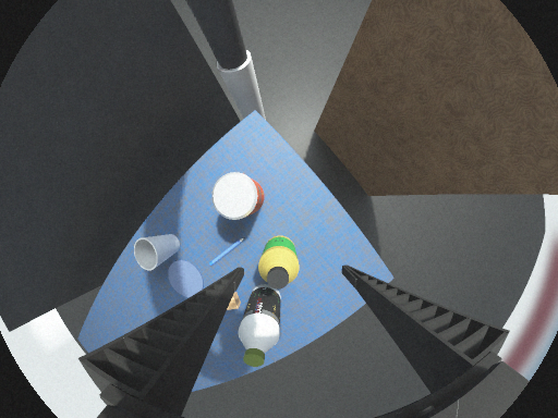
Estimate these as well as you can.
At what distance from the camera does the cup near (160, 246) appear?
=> 31.8cm.
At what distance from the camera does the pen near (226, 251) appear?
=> 39.1cm.
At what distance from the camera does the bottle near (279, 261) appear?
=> 26.8cm.
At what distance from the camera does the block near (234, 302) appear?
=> 37.5cm.
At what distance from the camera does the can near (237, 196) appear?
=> 28.2cm.
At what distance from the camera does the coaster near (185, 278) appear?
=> 40.2cm.
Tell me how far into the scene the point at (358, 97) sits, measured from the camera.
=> 54.0cm.
